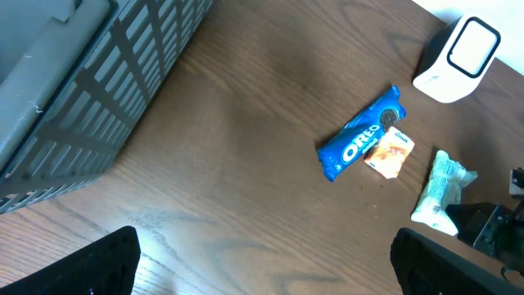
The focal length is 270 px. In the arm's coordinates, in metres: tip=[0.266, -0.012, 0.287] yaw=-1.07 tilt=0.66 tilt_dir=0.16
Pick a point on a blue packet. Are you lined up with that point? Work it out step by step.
Blue packet: at (363, 131)
Going straight down, the gripper lands at: (210, 203)
Error right in the image ≈ 0.225 m
Error up in the image ≈ 0.112 m
Image right, in the arm's axes = (cos(yaw), sin(yaw)) = (cos(-1.07), sin(-1.07)) = (0.480, -0.877)
Image up, in the arm's axes = (-sin(yaw), cos(yaw)) = (0.877, 0.480)
Move = error right · image right + error up · image up = 0.225 · (0.480, -0.877) + 0.112 · (0.877, 0.480) = (0.206, -0.144) m
New position = tip + move = (0.266, -0.012) + (0.206, -0.144) = (0.472, -0.156) m
Distance to move = √(0.206² + (-0.144)²) = 0.251 m
Lined up (within 0.02 m)? 0.251 ≥ 0.02, so no
